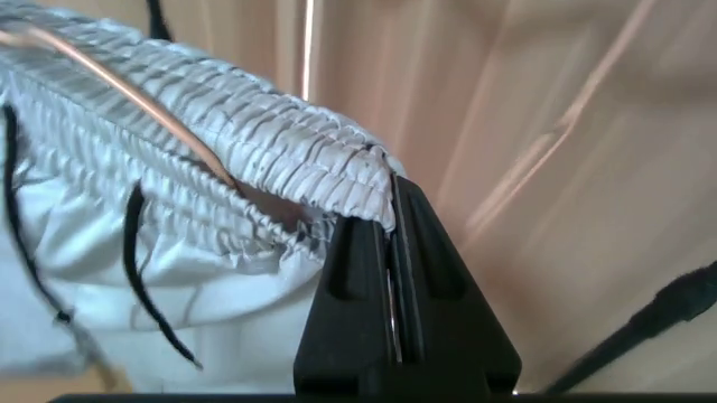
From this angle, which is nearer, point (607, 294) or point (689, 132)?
point (689, 132)

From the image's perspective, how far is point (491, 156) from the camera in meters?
0.595

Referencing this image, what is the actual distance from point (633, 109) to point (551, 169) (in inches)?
5.29

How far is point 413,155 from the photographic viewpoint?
0.638 meters

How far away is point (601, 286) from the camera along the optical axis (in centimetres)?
69.8

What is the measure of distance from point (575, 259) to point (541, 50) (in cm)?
40.1

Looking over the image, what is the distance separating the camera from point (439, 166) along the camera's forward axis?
2.085ft

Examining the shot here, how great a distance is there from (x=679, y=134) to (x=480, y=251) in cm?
37.6

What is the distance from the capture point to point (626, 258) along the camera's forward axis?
0.631m

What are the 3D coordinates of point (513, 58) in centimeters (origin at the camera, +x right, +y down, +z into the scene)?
(21.2, -19.4, 48.6)

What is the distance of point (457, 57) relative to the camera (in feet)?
1.623

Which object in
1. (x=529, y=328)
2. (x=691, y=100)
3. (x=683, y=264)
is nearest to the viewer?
(x=691, y=100)

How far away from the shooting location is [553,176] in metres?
0.574

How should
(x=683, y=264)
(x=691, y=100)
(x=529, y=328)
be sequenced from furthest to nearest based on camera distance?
1. (x=529, y=328)
2. (x=683, y=264)
3. (x=691, y=100)

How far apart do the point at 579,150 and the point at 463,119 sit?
0.174 meters

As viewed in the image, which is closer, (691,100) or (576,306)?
(691,100)

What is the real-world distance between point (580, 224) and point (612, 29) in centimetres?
31.9

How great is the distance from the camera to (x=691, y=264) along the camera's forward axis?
1.945ft

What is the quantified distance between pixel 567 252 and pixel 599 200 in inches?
5.27

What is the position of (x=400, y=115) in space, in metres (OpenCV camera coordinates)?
(0.073, -0.145, 0.606)

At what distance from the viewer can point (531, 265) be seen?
0.720 metres

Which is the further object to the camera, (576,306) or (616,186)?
(576,306)

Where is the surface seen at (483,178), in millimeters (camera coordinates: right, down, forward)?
(220, -42, 629)
